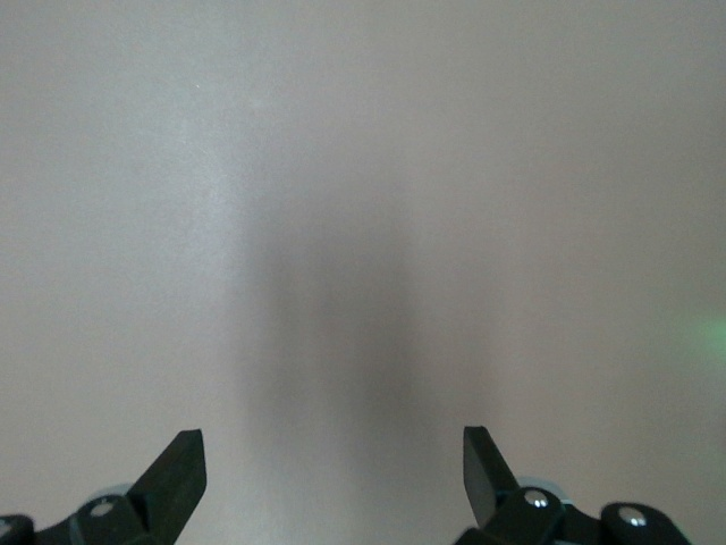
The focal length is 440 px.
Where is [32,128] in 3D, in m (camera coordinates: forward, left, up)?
(0.331, 0.254, 0.111)

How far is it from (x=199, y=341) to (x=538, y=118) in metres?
0.370

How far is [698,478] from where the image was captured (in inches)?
19.84

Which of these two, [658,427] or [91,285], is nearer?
[91,285]

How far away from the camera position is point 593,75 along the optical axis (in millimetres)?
419

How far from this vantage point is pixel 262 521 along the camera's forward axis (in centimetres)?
40.5

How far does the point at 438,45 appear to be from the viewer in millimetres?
386

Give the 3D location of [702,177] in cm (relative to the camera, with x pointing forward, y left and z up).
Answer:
(45.8, -35.5, 10.2)

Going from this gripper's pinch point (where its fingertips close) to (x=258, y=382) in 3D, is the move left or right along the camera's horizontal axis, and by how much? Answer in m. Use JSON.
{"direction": "left", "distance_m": 0.085}

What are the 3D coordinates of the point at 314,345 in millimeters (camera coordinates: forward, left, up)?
(397, 46, -64)

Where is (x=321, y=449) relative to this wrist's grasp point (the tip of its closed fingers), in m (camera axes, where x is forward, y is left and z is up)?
(0.245, 0.030, -0.103)

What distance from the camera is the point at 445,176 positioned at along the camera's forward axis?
1.318 feet

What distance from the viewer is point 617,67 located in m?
0.423

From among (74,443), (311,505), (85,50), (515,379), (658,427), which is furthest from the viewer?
(658,427)

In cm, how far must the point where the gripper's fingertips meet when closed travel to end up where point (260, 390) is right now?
24.6

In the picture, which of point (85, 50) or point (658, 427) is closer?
point (85, 50)

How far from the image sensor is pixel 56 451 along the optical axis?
36.1 cm

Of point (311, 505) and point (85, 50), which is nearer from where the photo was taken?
point (85, 50)

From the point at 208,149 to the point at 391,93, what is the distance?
0.537ft

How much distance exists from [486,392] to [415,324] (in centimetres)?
10.4

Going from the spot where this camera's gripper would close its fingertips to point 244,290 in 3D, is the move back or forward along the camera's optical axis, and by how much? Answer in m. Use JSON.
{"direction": "forward", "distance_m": 0.215}

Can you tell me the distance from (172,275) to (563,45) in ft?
1.348

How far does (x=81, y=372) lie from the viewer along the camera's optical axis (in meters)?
0.358

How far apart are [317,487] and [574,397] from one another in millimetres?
278

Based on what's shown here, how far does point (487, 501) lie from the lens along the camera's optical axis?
4.78 inches

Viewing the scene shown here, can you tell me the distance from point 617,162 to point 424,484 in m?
0.374

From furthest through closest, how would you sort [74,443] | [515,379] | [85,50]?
[515,379] > [74,443] > [85,50]
